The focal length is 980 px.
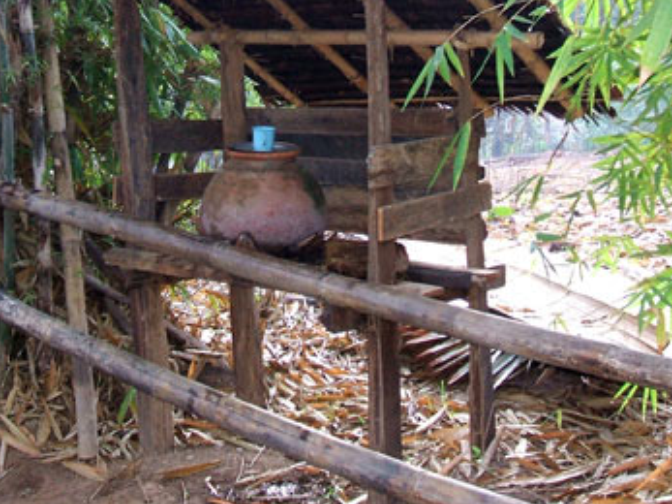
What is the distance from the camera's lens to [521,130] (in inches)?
739

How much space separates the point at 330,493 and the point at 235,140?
1618mm

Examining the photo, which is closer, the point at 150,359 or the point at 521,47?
the point at 521,47

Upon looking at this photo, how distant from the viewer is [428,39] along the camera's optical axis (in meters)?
3.64

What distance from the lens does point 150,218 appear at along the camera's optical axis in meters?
4.25

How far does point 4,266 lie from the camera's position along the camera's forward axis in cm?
436

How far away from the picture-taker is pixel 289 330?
6.34 meters

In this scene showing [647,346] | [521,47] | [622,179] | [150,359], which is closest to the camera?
[622,179]

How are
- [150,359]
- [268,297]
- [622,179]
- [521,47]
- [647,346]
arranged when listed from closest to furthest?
[622,179] → [521,47] → [150,359] → [647,346] → [268,297]

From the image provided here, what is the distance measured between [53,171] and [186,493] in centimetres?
161

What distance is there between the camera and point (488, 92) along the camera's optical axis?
4510mm

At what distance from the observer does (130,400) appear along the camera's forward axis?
14.8 ft

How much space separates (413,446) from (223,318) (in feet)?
5.97

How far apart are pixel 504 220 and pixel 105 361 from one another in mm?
7221

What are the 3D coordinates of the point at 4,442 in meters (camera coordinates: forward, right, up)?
(4.23, -1.44, -0.83)

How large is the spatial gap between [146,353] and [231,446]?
549 mm

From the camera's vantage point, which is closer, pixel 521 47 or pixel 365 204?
pixel 521 47

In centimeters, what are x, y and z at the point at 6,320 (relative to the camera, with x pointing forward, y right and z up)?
(408, -139, -29)

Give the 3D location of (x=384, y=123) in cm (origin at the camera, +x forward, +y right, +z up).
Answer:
(339, 17, 45)

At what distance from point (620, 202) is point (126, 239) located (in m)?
1.92

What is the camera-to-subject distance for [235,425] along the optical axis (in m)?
3.30

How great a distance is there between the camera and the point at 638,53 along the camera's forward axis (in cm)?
259

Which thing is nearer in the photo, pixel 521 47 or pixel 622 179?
pixel 622 179
